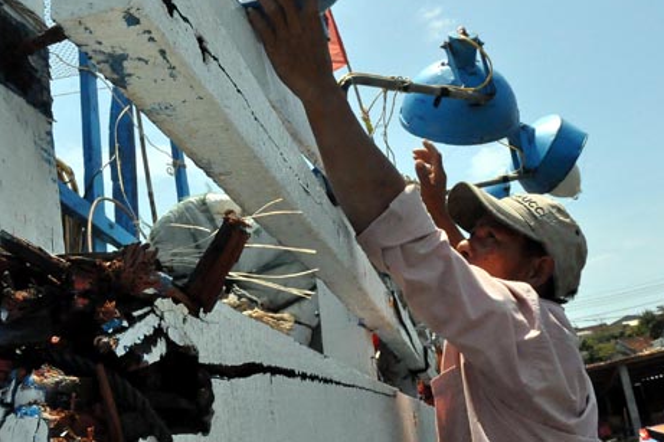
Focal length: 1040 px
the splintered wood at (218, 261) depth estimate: 1.74 meters
